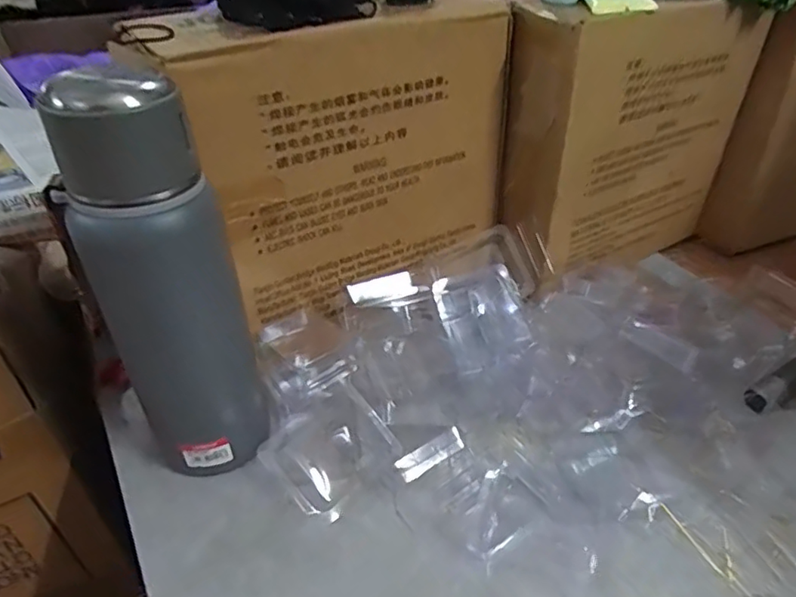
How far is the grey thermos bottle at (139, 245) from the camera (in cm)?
36.9
